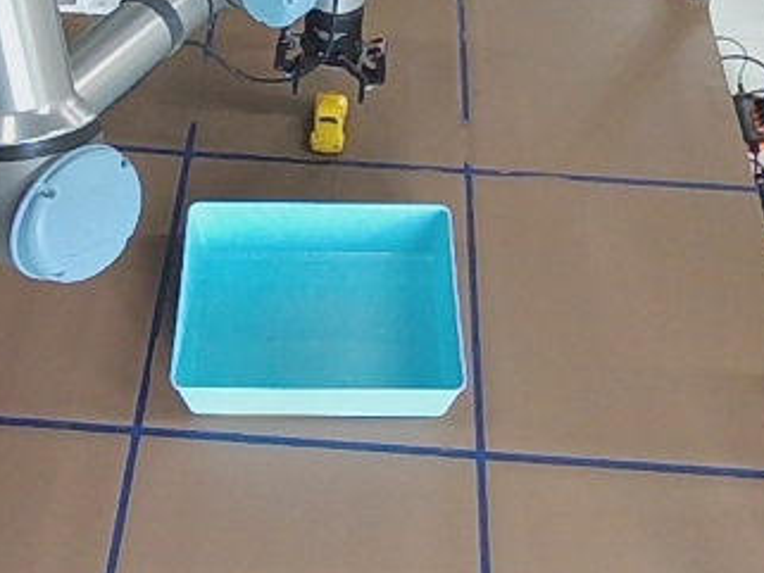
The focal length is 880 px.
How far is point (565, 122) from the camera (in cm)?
129.4
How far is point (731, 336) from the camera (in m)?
1.092
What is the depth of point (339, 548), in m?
0.952
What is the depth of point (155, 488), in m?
0.985
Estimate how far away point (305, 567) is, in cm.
93.8
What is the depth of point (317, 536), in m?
0.955
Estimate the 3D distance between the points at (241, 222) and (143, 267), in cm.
14.8
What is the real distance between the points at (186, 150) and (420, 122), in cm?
34.2
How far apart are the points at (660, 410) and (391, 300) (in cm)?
34.1
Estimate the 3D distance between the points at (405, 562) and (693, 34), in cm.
93.8
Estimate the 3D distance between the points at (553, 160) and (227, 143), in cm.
46.6
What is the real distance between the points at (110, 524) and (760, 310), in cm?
83.3
